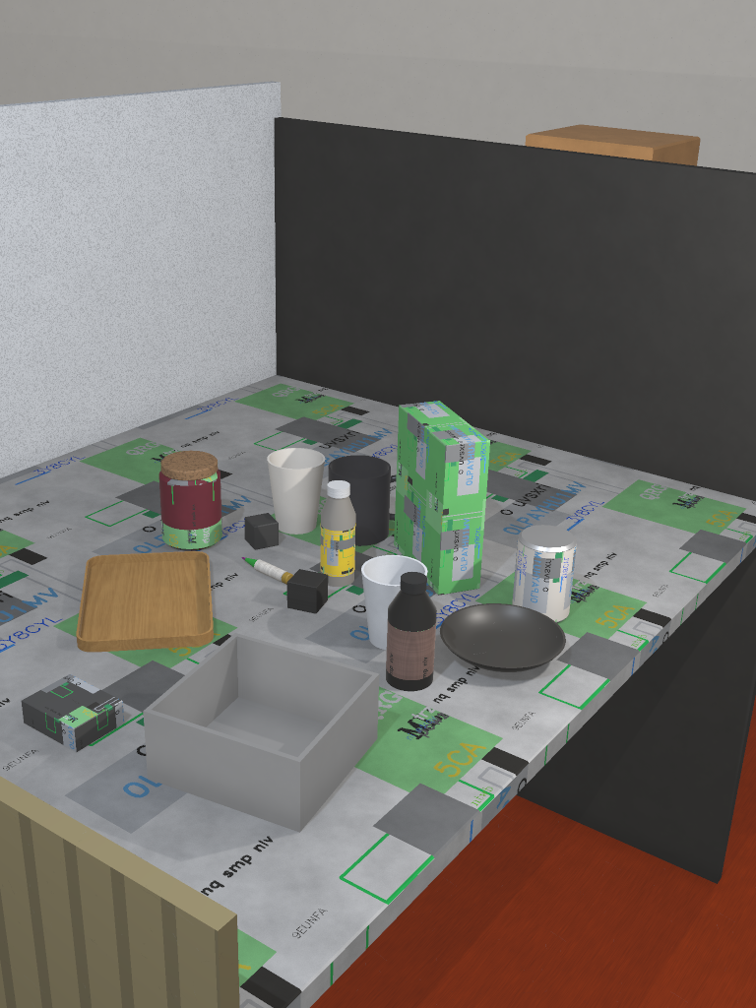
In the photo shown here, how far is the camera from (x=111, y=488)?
186.0cm

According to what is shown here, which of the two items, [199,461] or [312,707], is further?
[199,461]

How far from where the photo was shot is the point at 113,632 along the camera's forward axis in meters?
1.459

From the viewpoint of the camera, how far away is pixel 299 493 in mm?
1695

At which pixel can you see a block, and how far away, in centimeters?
(307, 591), 150.9 centimeters

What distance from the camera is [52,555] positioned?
164.7 centimetres

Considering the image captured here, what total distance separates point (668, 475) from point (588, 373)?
0.711 ft

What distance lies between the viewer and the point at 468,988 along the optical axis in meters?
1.932

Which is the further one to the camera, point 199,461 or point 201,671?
point 199,461

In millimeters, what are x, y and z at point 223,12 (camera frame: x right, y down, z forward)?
(-619, -1977, 4757)

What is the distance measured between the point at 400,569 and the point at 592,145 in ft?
3.900

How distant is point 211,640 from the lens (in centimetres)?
145.1

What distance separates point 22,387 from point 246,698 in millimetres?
792

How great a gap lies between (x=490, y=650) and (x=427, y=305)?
87.0 cm

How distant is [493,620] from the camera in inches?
58.72

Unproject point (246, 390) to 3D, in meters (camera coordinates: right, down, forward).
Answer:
(-0.256, -0.221, 2.305)

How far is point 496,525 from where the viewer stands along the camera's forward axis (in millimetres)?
1777

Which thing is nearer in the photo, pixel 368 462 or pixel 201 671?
pixel 201 671

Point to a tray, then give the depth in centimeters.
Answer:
[146, 601], 153.0 centimeters
